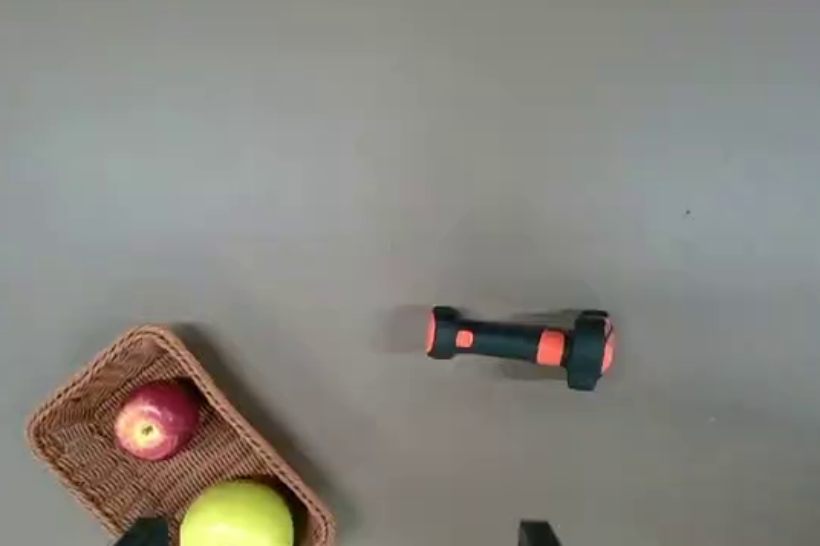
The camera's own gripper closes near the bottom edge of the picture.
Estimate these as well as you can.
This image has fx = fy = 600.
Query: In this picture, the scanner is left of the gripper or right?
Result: Right
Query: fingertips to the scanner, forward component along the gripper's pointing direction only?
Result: 401 millimetres
